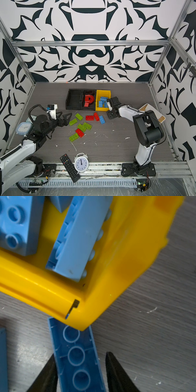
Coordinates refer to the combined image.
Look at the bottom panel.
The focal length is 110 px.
the bench at pixel x=171, y=331 distance to camera:
13 cm
the surface at x=20, y=297 z distance from camera:
7 cm
distant one of the surface at x=182, y=320, the surface at x=39, y=304:
the surface at x=182, y=320
the surface at x=177, y=293 observed depth:
13 cm
greater camera distance (the surface at x=109, y=380, the surface at x=146, y=344):
the surface at x=146, y=344
the surface at x=91, y=226 camera range:
7 cm
